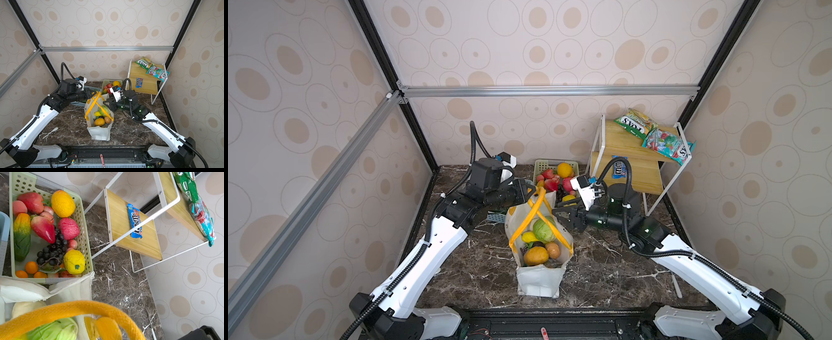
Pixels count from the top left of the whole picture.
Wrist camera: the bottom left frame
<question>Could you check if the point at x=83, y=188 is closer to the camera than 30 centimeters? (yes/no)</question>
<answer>no</answer>
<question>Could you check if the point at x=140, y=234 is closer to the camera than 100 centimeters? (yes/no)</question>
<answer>yes</answer>
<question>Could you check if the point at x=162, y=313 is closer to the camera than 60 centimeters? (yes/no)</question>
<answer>no</answer>
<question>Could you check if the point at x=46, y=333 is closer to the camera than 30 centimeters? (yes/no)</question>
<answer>yes</answer>
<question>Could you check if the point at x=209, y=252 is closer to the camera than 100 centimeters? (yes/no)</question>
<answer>yes</answer>
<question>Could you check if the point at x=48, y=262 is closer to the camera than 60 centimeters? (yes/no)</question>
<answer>yes</answer>
